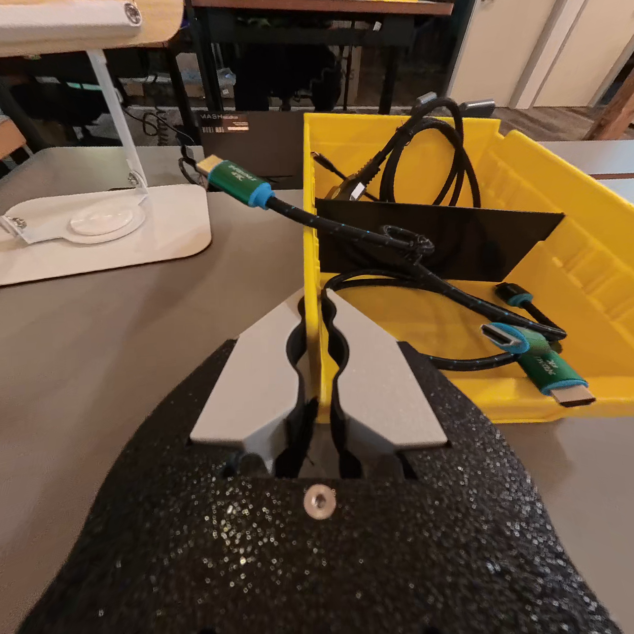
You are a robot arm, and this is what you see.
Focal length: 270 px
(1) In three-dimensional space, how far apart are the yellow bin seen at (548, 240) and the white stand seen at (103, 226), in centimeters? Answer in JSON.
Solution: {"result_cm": 43.7}
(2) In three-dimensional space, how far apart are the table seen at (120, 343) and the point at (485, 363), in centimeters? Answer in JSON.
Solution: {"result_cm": 26.1}
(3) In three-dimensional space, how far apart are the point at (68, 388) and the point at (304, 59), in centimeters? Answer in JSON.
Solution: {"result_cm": 177.4}
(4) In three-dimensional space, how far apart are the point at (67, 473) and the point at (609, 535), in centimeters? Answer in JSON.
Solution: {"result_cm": 30.6}
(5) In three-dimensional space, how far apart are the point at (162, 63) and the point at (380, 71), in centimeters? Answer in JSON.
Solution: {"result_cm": 235.4}
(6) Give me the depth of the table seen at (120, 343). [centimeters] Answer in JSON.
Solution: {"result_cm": 21.3}
